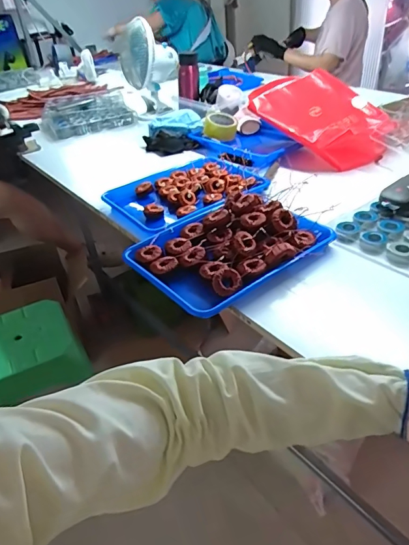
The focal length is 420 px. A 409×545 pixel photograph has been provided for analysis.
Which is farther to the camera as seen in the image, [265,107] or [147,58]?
[147,58]

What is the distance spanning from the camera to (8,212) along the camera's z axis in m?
1.54

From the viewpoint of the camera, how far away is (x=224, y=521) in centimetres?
114.0

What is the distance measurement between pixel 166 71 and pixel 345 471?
4.509 feet

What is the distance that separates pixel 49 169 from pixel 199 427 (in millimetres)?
1258

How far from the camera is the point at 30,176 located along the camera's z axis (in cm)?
146.5

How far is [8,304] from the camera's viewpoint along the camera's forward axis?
1350 millimetres

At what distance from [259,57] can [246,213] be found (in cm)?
141.5

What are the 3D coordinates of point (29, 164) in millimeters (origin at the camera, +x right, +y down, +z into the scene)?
(-569, -350, 1372)

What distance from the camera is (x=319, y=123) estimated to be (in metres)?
1.15

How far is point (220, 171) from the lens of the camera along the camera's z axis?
1.04 meters

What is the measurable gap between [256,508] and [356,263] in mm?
763

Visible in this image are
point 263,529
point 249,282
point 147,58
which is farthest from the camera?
point 147,58

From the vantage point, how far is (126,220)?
0.96m

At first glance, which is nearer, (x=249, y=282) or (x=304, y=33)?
(x=249, y=282)

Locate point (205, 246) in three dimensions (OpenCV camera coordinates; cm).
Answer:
(0.2, -4.7, 76.5)

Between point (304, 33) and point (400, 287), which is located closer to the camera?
point (400, 287)

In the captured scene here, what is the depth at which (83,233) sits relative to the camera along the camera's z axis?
1.66 m

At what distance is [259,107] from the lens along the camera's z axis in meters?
1.12

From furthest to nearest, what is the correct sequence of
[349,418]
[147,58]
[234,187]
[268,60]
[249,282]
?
[268,60]
[147,58]
[234,187]
[249,282]
[349,418]

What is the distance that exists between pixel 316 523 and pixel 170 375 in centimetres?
97.3

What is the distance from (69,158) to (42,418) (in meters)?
1.29

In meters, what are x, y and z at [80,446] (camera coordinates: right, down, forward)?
(-0.080, 0.112, 0.273)
